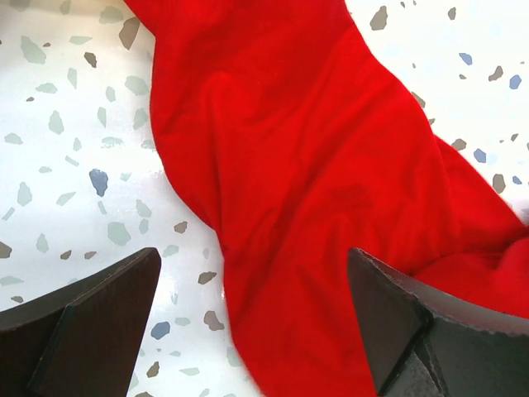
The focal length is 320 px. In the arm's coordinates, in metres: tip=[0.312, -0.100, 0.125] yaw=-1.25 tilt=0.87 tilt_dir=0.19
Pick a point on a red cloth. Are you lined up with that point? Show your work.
Red cloth: pixel (293, 142)
Spot straight below the gripper: (237, 235)
Error right in the image ≈ 0.045 m
Error up in the image ≈ 0.075 m
Image right, in the arm's axes = (cos(yaw), sin(yaw)) = (cos(-1.25), sin(-1.25)) = (0.315, -0.949)
Image up, in the arm's axes = (-sin(yaw), cos(yaw)) = (0.949, 0.315)
Move = error right × image right + error up × image up = 0.045 × (0.315, -0.949) + 0.075 × (0.949, 0.315) = (0.085, -0.019) m
Target = tip + move = (0.312, -0.100) + (0.085, -0.019) = (0.397, -0.119) m
Length of the move = √(0.085² + (-0.019)²) = 0.087 m
Lined up (within 0.02 m)? 0.087 ≥ 0.02, so no
